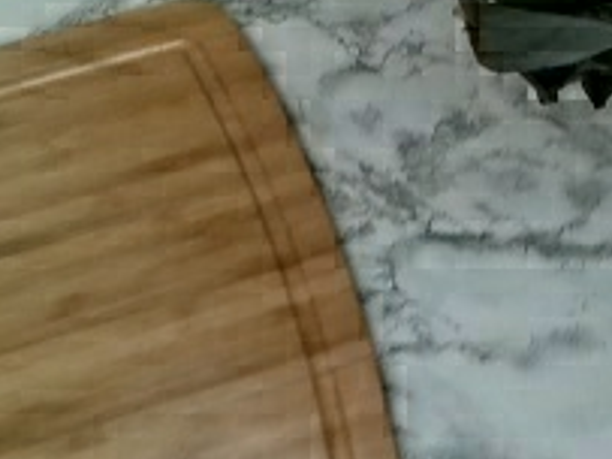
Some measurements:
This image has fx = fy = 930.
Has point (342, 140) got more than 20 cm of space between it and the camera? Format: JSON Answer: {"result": true}
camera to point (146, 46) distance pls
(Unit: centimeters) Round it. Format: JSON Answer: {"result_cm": 40}
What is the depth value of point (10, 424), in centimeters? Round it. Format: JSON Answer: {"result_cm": 37}
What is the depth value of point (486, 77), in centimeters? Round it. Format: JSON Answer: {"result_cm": 41}
